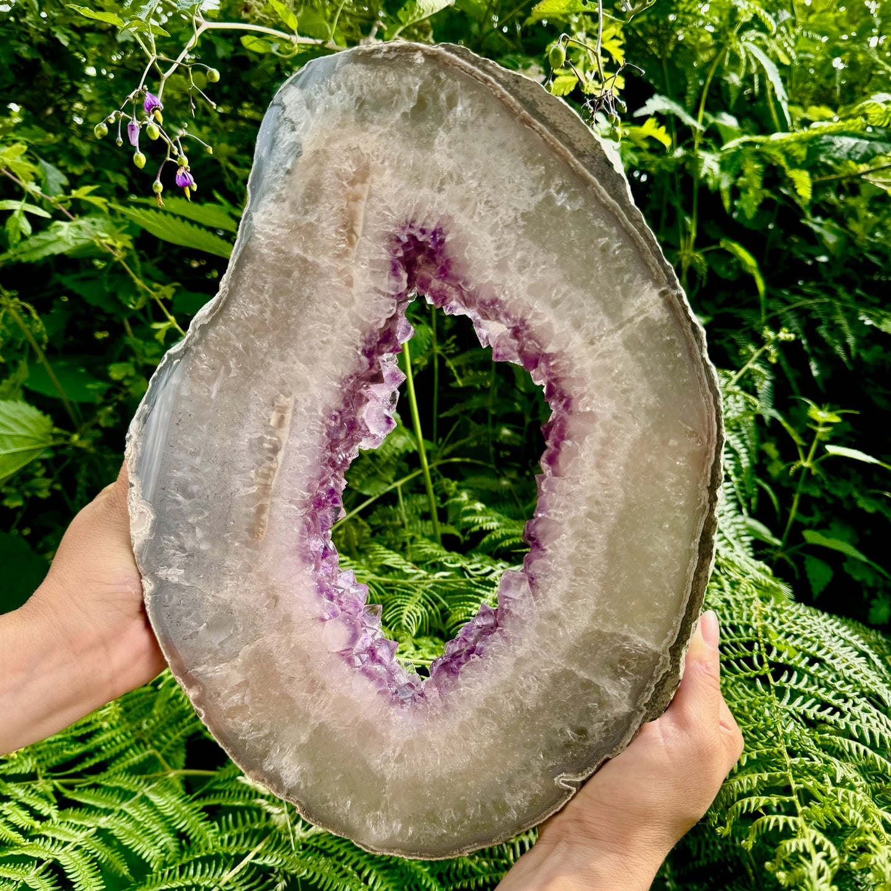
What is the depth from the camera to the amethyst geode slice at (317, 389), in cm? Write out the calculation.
Edges: (424, 45), (424, 860)
Physical size across the line of sight ≈ 30.9 cm
Apparent size = 860 - 45 = 815 px
Focal length ≈ 940 px
Depth = focal length · physical size / apparent size = 940 · 30.9 / 815 = 35.6 cm
